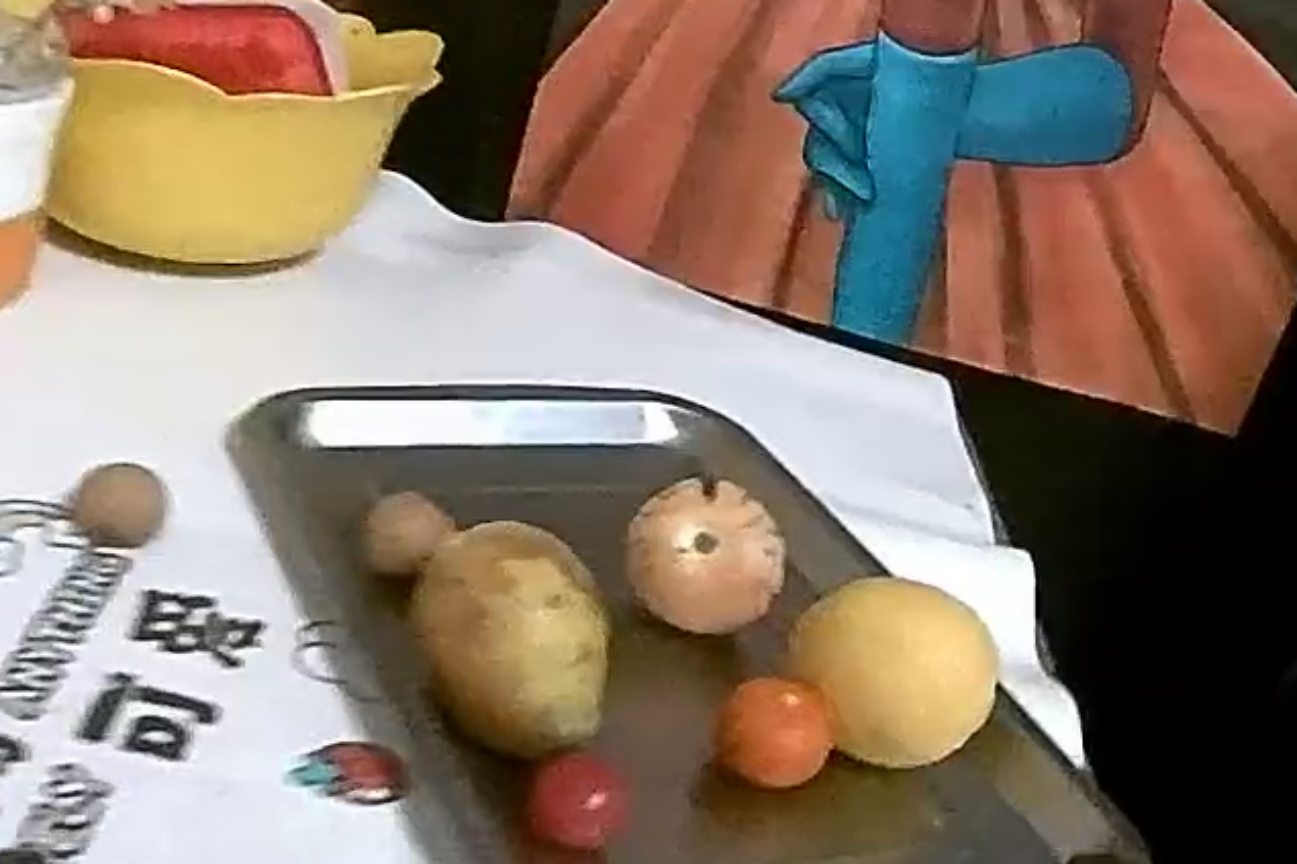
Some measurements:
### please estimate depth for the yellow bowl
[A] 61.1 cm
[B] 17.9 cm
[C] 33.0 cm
[A] 61.1 cm

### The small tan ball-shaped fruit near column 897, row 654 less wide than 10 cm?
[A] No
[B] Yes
[B] Yes

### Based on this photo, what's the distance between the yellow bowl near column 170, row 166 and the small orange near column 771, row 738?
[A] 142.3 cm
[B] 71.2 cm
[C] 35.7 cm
[C] 35.7 cm

